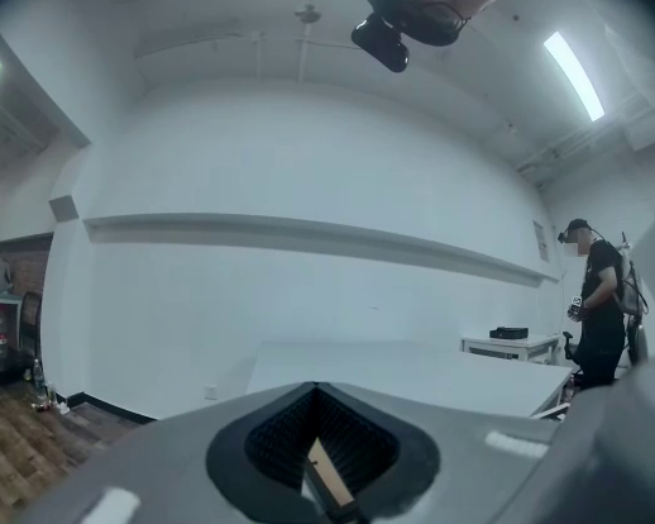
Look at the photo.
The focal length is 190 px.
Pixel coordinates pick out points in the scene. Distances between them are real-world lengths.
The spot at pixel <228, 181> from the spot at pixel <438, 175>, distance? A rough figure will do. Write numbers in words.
one hundred fifty-eight centimetres
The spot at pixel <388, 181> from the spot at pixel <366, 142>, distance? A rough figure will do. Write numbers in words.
thirty-six centimetres
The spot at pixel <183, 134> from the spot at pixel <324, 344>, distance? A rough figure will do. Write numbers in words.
one hundred seventy-two centimetres
